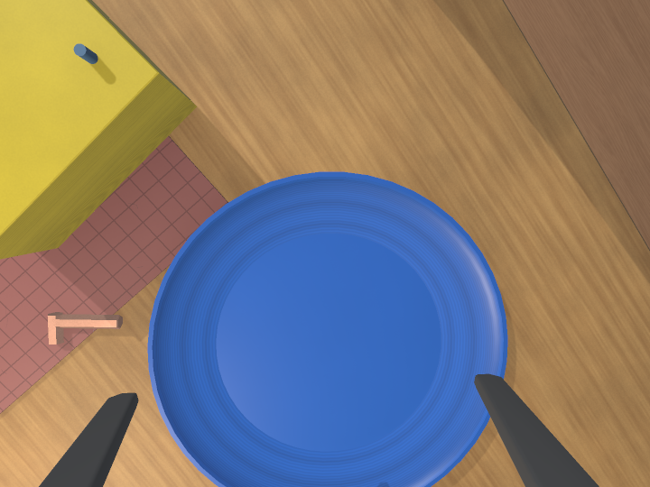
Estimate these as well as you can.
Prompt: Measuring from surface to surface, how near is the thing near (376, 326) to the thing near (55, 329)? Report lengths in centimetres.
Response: 2

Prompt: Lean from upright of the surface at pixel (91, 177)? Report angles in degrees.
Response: 0

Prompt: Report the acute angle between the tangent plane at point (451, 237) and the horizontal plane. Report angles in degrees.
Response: 30

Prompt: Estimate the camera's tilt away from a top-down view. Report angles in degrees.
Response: 7

